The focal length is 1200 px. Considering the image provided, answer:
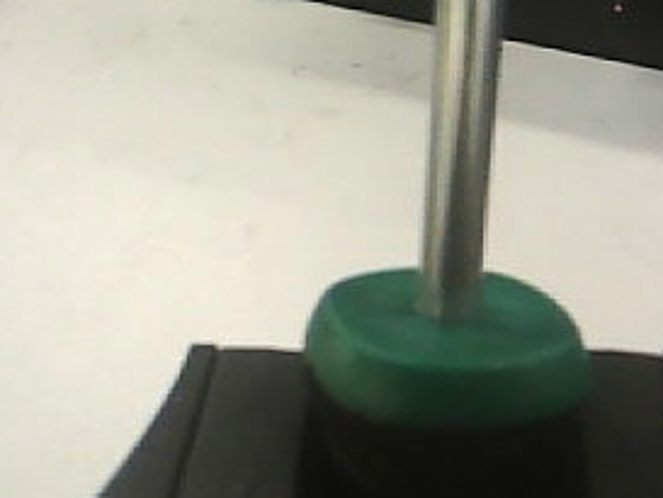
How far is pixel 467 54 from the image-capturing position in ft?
0.372

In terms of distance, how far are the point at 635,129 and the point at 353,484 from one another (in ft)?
1.920

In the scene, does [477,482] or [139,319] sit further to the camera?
[139,319]

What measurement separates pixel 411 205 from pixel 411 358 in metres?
0.550

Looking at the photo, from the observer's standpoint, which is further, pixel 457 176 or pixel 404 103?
pixel 404 103

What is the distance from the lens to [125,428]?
22.78 inches

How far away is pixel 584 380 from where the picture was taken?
0.097 m

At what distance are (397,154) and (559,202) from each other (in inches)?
3.73

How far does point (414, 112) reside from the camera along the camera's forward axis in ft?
2.221

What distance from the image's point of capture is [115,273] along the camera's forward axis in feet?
2.082

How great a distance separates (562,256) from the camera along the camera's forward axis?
0.607 meters

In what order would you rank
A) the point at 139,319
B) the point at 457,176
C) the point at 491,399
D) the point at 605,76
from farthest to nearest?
1. the point at 605,76
2. the point at 139,319
3. the point at 457,176
4. the point at 491,399

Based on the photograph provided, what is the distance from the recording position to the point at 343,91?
0.694 meters

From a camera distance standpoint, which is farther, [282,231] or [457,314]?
[282,231]

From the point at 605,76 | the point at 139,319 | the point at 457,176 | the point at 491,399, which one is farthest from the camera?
the point at 605,76

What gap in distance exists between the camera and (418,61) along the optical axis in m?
0.700

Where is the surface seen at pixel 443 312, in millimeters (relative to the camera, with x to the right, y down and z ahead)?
(9, 5, 97)

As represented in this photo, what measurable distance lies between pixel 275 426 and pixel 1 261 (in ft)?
1.894

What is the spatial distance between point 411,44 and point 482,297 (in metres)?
0.623

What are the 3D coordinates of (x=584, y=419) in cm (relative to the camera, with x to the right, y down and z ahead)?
(2.0, 1.3, 9.5)

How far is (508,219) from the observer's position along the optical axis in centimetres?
62.4

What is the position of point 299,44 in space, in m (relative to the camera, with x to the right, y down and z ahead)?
(-0.019, -0.123, 0.721)
